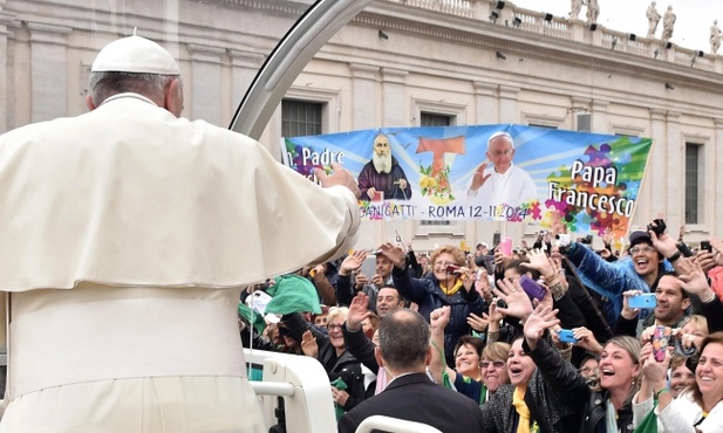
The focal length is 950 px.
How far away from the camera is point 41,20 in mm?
4832

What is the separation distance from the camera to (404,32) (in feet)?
89.5

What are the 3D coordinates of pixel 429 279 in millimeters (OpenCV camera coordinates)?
(578, 533, 8055)

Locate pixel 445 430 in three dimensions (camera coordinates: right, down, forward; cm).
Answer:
(32, 81, 360)

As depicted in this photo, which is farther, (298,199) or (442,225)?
(442,225)

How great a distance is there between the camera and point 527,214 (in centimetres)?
998

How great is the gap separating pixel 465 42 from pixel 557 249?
21638mm

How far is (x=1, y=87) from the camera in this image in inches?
200

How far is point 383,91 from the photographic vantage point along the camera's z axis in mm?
27000

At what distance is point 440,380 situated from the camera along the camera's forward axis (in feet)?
16.4

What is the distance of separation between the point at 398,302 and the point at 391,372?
3201 mm

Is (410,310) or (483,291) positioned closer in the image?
(410,310)

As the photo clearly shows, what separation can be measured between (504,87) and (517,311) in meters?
25.8

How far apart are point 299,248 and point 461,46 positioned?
26928 mm

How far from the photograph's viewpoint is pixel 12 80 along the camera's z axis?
5.09 metres

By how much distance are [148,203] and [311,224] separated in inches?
18.5

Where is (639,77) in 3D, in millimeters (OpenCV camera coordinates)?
(10200, -5100, 34781)

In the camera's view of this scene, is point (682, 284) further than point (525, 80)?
No

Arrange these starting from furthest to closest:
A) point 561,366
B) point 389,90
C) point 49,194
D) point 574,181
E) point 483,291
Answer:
point 389,90 > point 574,181 > point 483,291 > point 561,366 > point 49,194

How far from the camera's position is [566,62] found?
3216 cm

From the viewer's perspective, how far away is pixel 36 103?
4.91m

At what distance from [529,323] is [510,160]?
5.70 metres

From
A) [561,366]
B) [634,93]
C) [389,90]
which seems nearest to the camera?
[561,366]
